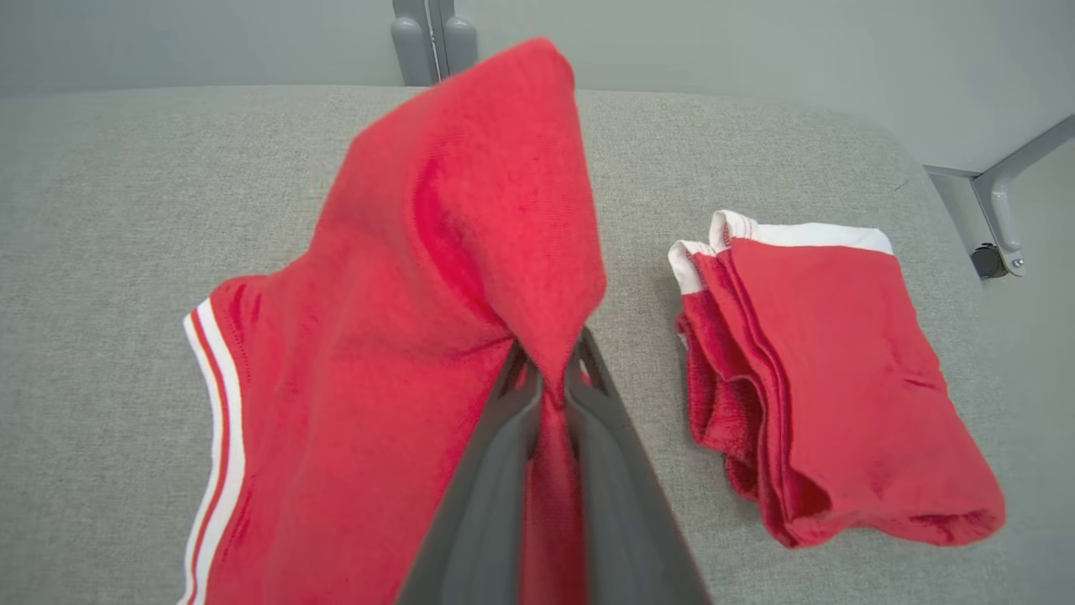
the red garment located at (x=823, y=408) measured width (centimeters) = 12.6
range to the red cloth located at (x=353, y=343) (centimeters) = 11.8
